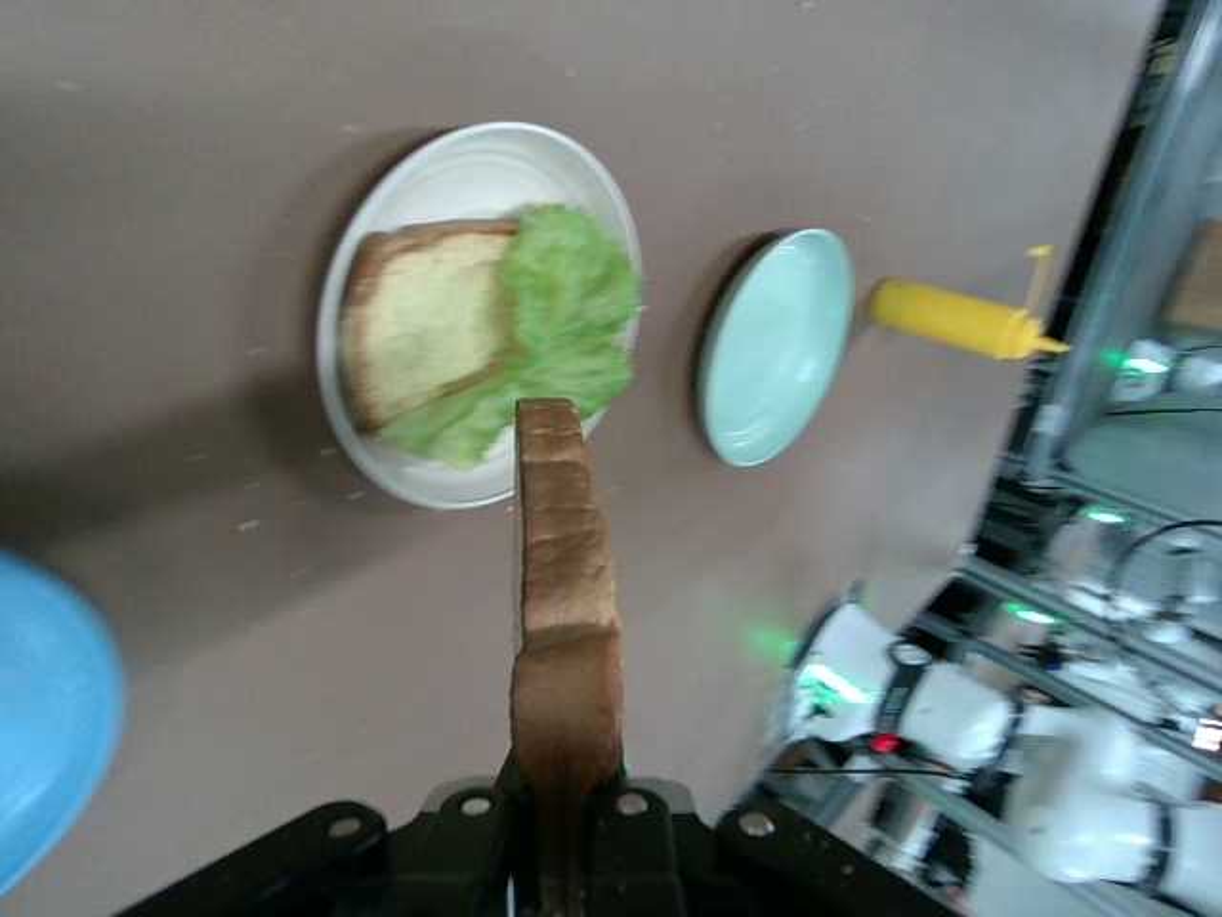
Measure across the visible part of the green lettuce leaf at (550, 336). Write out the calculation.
Actual size ≈ 15.4 cm
Edges: (465, 465), (614, 239)
Size in pixels = √((614 - 465)² + (465 - 239)²) = 271 px
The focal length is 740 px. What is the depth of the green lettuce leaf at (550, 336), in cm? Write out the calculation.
Depth = focal length × actual size / size in pixels = 740 × 15.4 / 271 = 42.1 cm
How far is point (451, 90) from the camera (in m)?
0.343
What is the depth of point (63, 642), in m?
0.293
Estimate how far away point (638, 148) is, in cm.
44.4
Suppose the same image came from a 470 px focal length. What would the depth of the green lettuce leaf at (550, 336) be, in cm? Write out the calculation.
Depth = focal length × actual size / size in pixels = 470 × 15.4 / 271 = 26.7 cm
